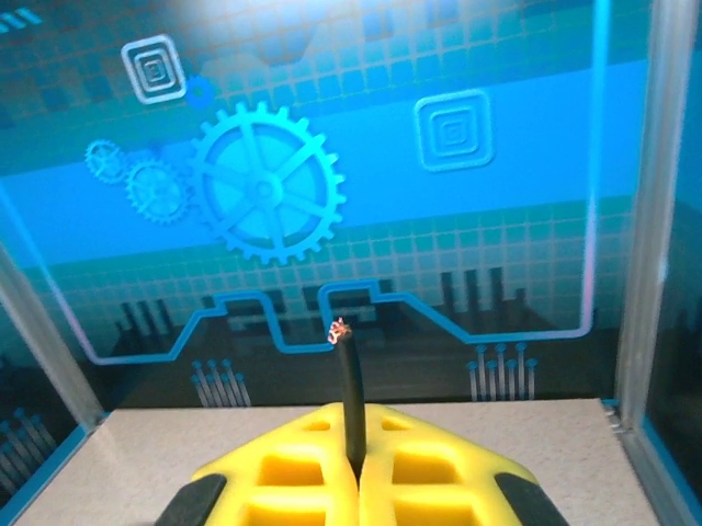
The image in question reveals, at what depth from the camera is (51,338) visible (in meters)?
0.972

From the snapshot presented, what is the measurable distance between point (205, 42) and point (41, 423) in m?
0.895

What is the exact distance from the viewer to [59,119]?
2.445 ft

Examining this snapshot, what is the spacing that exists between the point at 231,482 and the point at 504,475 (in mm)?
40

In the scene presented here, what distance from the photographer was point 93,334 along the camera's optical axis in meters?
0.962

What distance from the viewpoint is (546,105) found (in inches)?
24.11

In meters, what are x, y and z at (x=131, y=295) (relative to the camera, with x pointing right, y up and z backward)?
(-0.466, -0.059, -0.897)

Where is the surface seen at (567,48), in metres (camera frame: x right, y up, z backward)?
(0.292, 0.297, -0.577)

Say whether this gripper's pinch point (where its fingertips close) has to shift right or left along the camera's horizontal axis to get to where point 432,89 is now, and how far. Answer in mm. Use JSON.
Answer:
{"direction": "right", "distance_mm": 116}

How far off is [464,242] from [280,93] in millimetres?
385

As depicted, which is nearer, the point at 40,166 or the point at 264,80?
the point at 264,80

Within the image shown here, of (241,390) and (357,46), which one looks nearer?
(357,46)

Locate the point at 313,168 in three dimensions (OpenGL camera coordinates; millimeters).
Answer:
(-66, 165, -715)

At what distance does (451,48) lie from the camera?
0.601m

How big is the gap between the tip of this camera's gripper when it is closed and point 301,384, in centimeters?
87.1

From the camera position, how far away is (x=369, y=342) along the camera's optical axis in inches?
33.60

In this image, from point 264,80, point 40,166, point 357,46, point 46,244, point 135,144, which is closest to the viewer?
point 357,46

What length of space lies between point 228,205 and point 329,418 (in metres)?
0.735

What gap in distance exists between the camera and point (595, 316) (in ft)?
2.449

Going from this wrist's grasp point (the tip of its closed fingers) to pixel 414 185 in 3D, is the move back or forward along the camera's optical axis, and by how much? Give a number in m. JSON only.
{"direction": "forward", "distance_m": 0.607}

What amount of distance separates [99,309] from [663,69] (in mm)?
1082

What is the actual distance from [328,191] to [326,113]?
126 millimetres

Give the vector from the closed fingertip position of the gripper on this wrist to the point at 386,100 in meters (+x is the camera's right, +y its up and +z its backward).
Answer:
(0.050, 0.288, -0.555)

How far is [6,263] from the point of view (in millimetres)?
892

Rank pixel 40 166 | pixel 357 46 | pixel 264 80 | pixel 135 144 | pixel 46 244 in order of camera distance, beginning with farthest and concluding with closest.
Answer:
pixel 46 244 → pixel 40 166 → pixel 135 144 → pixel 264 80 → pixel 357 46

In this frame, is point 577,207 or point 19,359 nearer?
point 577,207

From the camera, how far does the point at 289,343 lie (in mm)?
886
